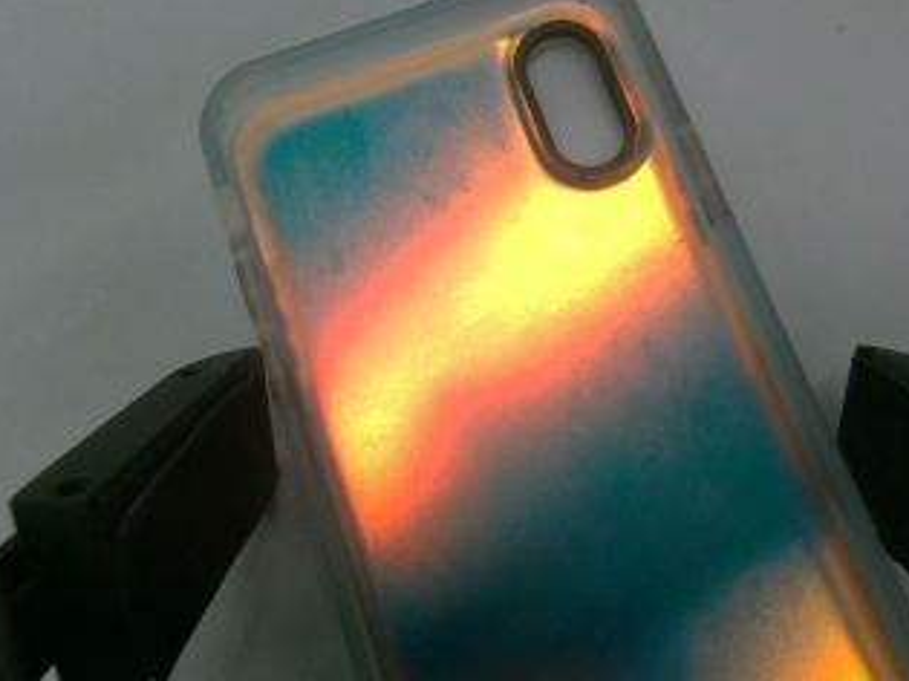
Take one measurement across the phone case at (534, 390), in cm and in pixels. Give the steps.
Real size: about 7.6 cm
Opposite edges: (307, 472), (768, 306)
Size in the image = sqrt((768 - 307)^2 + (472 - 306)^2) = 490 px
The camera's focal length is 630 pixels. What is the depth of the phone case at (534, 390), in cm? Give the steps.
Depth = focal length * real size / size in the image = 630 * 7.6 / 490 = 9.8 cm
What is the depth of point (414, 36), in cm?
11.2
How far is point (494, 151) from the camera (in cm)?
10.6
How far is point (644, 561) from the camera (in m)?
0.087
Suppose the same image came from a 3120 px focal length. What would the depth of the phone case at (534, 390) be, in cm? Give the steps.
Depth = focal length * real size / size in the image = 3120 * 7.6 / 490 = 48.4 cm
